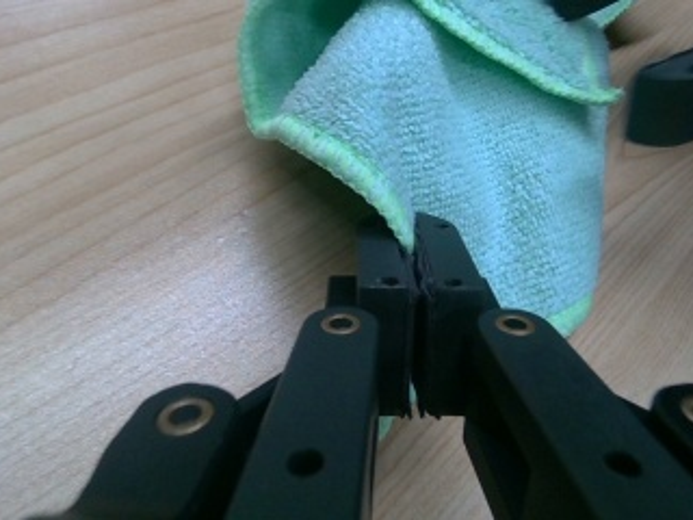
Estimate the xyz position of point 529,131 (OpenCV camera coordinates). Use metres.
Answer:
(0.047, -0.033, 0.117)

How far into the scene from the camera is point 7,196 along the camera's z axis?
112 millimetres

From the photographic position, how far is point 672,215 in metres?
0.16

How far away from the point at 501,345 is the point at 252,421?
0.04 metres

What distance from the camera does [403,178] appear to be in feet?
0.32

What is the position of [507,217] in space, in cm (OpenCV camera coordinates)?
(4.0, -1.0, 11.3)

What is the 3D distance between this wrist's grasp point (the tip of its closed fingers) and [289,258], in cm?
2.9

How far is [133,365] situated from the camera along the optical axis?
0.10 metres

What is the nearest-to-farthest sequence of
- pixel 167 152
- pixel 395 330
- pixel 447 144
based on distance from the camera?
pixel 395 330
pixel 447 144
pixel 167 152

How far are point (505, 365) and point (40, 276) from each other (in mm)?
99

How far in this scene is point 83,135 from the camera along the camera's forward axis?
4.88 inches

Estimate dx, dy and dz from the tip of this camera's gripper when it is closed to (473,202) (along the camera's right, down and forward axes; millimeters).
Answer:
(19, -9, 0)

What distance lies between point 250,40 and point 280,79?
11 mm

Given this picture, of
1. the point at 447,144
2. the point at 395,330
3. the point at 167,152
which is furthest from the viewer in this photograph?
the point at 167,152

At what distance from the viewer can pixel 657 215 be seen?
0.16 metres

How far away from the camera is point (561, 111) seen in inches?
4.87

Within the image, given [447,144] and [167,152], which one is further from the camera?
[167,152]

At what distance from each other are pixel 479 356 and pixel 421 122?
5.3 cm

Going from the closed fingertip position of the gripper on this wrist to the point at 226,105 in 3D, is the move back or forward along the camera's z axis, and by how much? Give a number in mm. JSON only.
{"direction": "forward", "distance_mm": 31}

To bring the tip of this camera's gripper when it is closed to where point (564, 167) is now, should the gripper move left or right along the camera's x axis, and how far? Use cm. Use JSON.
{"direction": "right", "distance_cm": 4.7}

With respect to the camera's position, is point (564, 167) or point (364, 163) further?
point (564, 167)

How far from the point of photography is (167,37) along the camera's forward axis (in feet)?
0.48

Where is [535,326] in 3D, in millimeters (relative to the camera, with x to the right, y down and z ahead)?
(30, 10, 72)

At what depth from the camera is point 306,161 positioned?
5.36 inches

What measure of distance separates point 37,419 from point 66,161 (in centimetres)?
6.2

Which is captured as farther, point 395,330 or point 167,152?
point 167,152

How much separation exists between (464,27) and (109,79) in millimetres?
97
